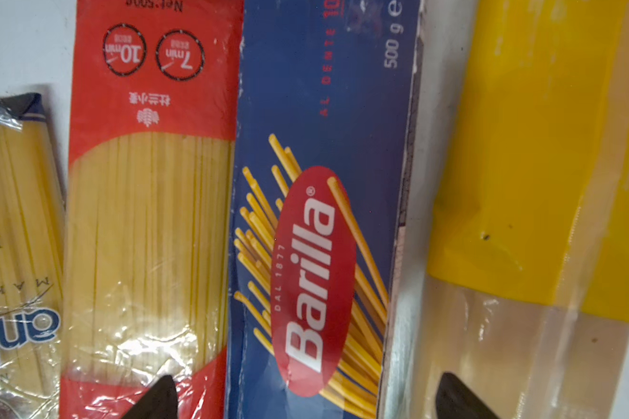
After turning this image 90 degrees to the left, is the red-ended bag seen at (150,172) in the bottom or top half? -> bottom
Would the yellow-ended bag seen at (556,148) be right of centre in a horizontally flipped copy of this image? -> no
